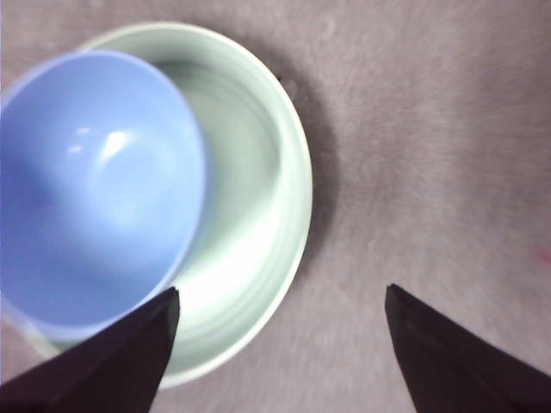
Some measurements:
Please report the distance between the lens and the plate at (259, 198).
Answer:
around 221 millimeters
What's the distance from my viewpoint to the bowl at (87, 190)?
Answer:
around 247 millimeters
Checking: how far is the spot at pixel (509, 211) from my camera right now?
Answer:
around 196 millimeters
Estimate the camera's range to the spot at pixel (74, 119).
Answer:
around 231 millimeters
What's the z-distance of the spot at pixel (52, 304) from the camera?
Answer:
around 200 millimeters
